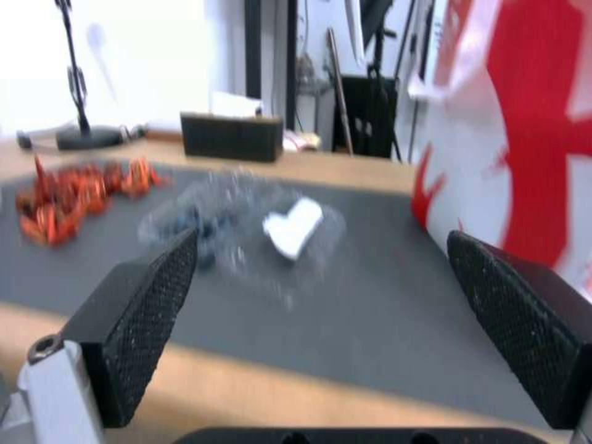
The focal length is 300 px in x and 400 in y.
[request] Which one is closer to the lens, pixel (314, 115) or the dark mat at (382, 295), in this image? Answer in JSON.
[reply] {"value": "dark mat at (382, 295)"}
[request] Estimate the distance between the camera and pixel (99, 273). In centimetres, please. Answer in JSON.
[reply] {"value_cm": 33.4}
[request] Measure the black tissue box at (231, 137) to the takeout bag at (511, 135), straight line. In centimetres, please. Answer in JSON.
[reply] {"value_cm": 55.3}
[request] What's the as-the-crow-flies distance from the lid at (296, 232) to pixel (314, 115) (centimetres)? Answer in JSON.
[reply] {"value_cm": 156.6}
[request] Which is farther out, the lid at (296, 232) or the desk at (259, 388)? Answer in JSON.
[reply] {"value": "lid"}
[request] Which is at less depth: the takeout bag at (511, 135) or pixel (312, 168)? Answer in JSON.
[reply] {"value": "takeout bag at (511, 135)"}
